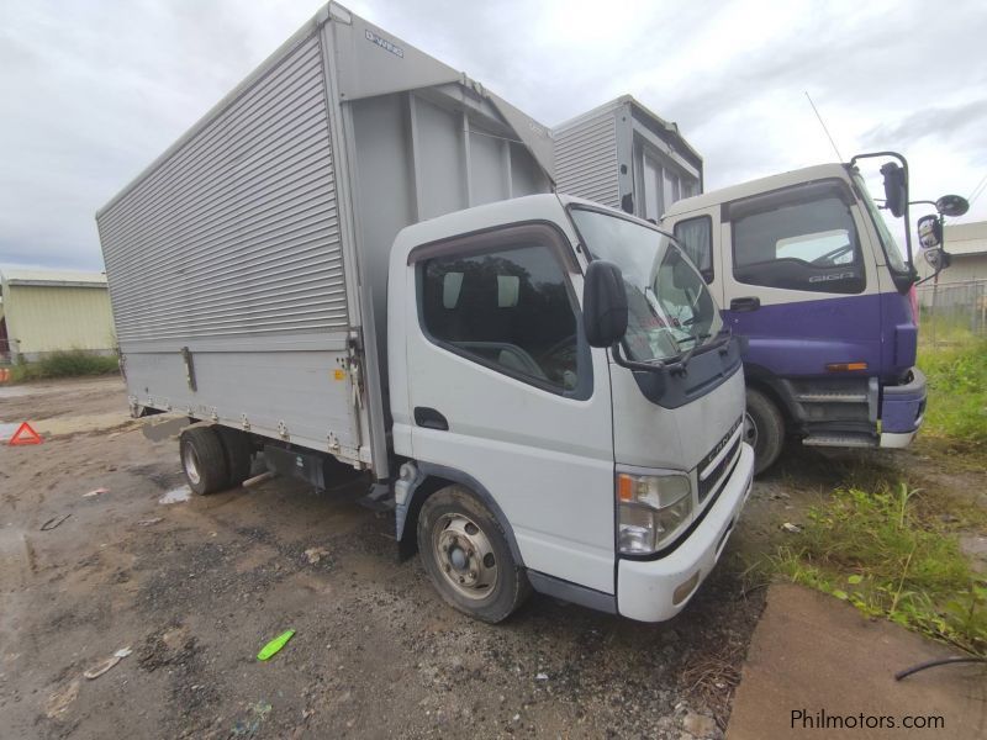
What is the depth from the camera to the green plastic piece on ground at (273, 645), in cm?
256.0
